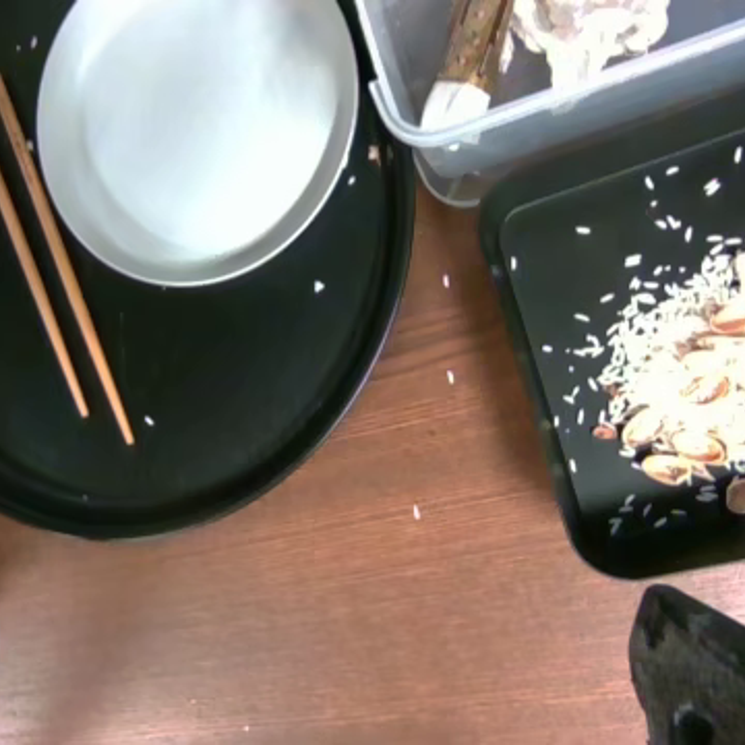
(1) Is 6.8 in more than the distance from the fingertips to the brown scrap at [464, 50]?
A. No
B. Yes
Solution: A.
